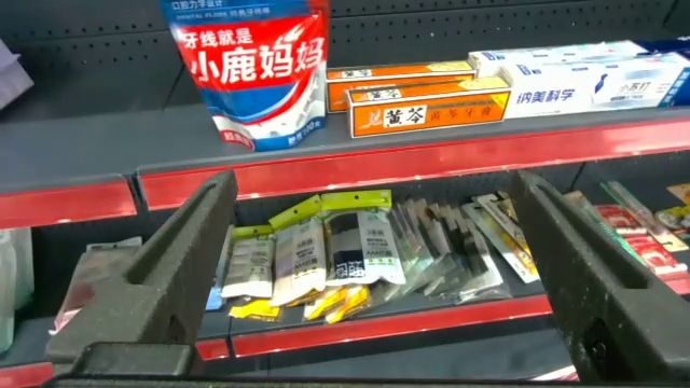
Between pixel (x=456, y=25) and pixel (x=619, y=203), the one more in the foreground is pixel (x=456, y=25).
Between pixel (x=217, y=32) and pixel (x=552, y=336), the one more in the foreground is pixel (x=217, y=32).
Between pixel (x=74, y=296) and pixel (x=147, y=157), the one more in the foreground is pixel (x=147, y=157).
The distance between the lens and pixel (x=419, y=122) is 40.1 cm.
